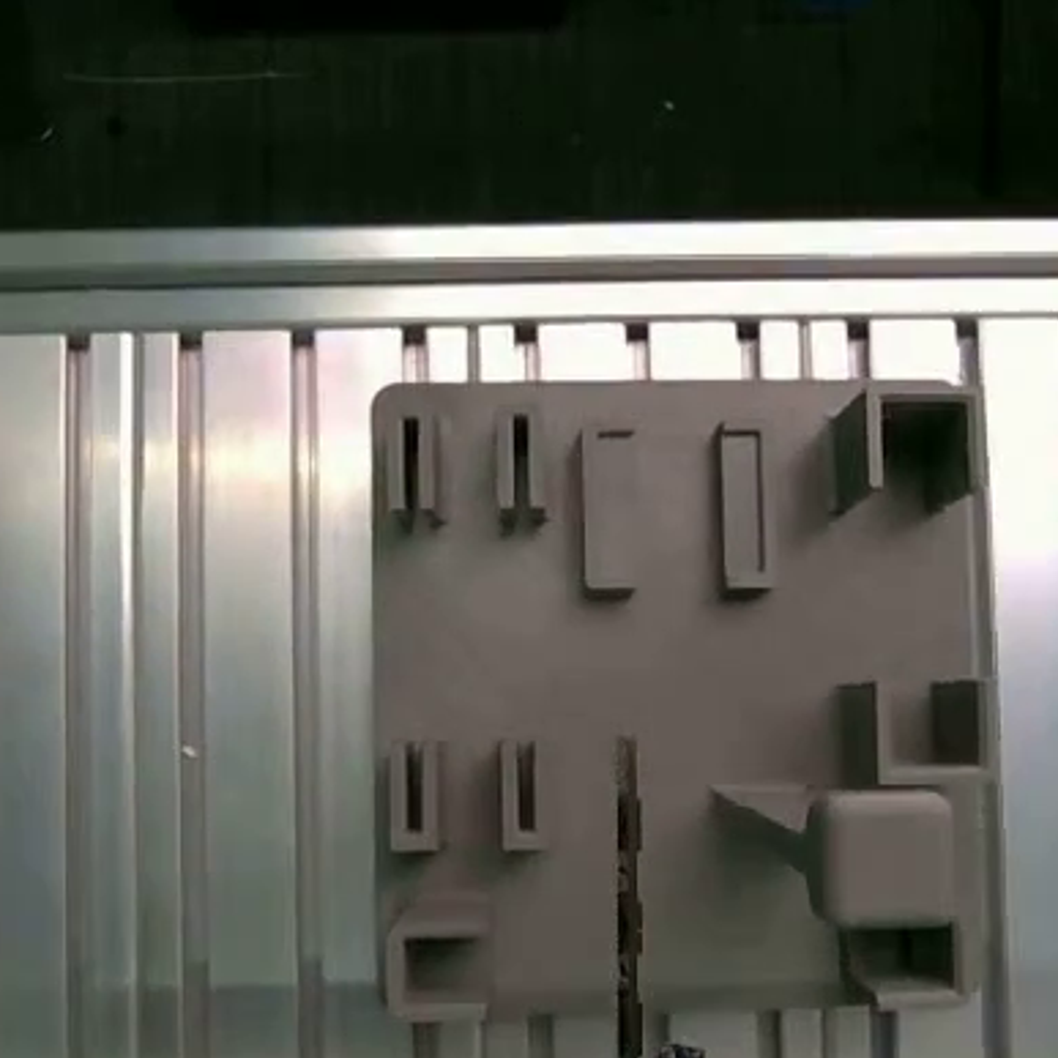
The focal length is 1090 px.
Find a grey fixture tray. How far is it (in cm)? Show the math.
Location: (714, 572)
Edges: (680, 382), (687, 1003)
Size in pixels = sqrt((687 - 680)**2 + (1003 - 382)**2) = 621 px
Physical size ~ 21.3 cm
Depth = focal length * physical size / size in pixels = 1090 * 21.3 / 621 = 37.4 cm
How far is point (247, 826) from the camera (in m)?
0.37
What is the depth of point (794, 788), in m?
0.37
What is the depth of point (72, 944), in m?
0.37
